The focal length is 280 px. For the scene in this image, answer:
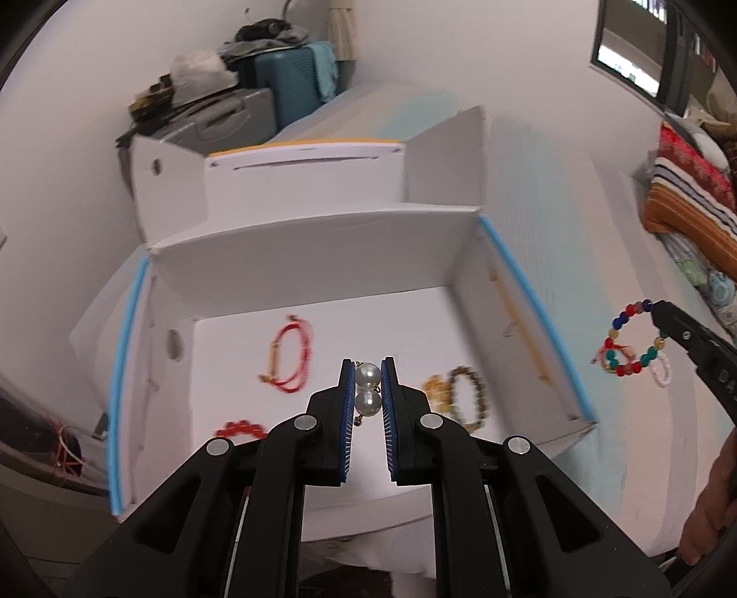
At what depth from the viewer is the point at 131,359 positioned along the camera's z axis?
0.159m

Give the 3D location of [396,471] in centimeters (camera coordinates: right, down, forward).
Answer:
(0.8, 4.4, 6.4)

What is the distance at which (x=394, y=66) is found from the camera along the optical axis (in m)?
0.875

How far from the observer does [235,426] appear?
9.02 inches

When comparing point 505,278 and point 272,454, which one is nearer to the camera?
point 272,454

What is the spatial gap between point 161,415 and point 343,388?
0.672 ft

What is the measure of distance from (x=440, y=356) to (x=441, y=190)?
0.697 ft

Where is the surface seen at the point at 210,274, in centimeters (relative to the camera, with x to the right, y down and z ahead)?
(-15.5, -2.8, 25.2)

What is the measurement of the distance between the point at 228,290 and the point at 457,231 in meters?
0.250

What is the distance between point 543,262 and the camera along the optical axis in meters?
0.412

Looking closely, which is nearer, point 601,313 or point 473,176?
point 473,176

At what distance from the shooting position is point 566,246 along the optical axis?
45.0 centimetres

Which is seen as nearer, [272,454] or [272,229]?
[272,454]

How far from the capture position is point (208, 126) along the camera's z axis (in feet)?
1.701

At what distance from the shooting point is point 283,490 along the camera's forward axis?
50 millimetres

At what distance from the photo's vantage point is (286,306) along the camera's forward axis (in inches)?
12.54

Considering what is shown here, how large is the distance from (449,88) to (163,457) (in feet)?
4.372

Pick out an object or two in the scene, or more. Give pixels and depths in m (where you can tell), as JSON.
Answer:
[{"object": "red cord bracelet", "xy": [288, 359]}, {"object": "red bead bracelet", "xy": [240, 430]}, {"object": "brown bead bracelet", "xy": [470, 398]}, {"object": "raised lid", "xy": [304, 175], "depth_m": 0.422}, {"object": "open white box", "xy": [323, 258], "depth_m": 0.274}]
